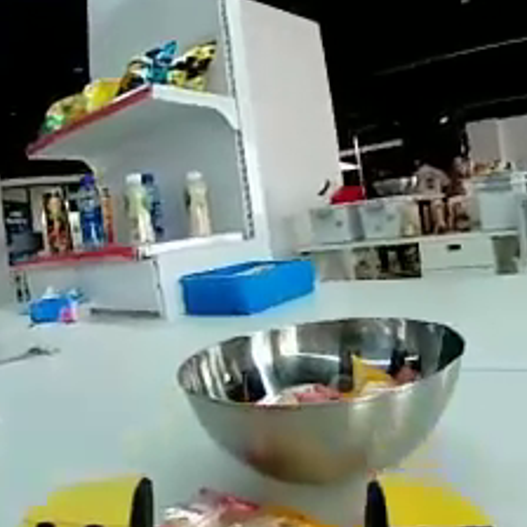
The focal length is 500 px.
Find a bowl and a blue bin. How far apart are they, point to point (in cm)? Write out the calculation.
Bowl: pixel (316, 443), depth ≈ 25.4 cm
Blue bin: pixel (248, 288), depth ≈ 100.9 cm
Gap across the image ≈ 5.4 cm
Depth gap = 100.9 − 25.4 = 75.5 cm
Straight-line distance = √(gap across the image² + depth gap²) = √(5.4² + 75.5²) = 75.7 cm
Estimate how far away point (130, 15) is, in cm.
157.1
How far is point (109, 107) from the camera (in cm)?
119.6
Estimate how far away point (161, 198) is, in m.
1.466
